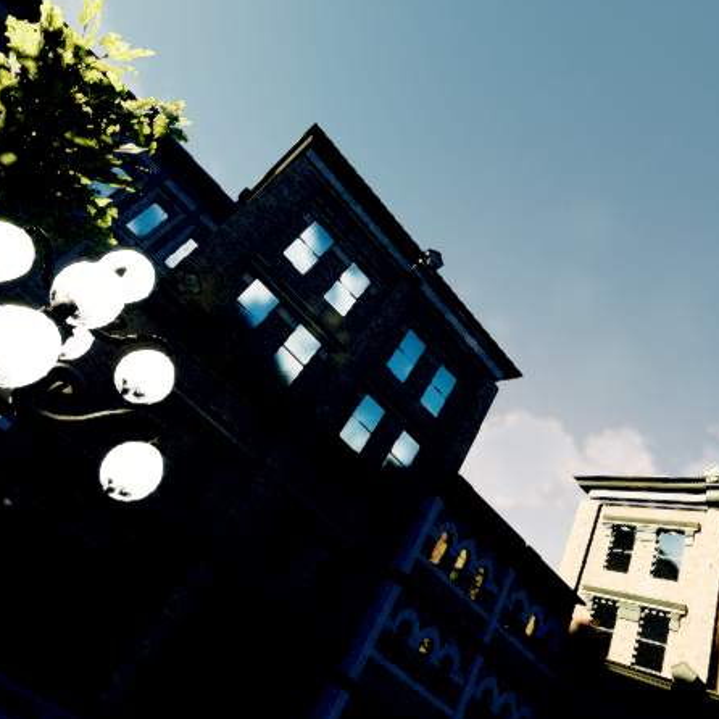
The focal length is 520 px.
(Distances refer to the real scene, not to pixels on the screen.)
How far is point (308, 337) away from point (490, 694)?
12.5 m

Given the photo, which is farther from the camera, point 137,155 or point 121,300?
point 137,155

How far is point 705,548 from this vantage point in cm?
1746

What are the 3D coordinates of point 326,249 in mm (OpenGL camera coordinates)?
(-1034, 3608, -16474)

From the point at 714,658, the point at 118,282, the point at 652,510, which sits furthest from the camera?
the point at 652,510

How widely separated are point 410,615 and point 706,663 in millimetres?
9044

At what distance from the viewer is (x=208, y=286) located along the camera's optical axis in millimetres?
14038

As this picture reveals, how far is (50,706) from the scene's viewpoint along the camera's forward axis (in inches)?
431

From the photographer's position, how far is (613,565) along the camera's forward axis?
19.8 meters

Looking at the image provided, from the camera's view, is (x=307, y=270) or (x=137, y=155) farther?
(x=137, y=155)

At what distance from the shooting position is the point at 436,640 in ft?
51.3

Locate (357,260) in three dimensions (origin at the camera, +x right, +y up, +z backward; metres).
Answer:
(-0.05, 3.34, -16.90)

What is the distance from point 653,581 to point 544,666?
489cm

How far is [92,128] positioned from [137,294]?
31.1ft

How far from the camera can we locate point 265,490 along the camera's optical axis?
13.9 meters

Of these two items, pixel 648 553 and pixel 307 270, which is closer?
pixel 307 270

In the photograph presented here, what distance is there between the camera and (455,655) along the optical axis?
627 inches

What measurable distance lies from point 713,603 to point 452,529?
8.63 meters

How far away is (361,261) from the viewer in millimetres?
16827

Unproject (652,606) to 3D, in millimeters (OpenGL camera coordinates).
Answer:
(9964, -8335, -17446)

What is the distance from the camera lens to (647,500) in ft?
66.6

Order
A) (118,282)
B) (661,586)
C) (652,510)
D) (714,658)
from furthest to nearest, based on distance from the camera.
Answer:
(652,510), (661,586), (714,658), (118,282)

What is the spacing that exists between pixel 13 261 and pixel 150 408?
1156 centimetres
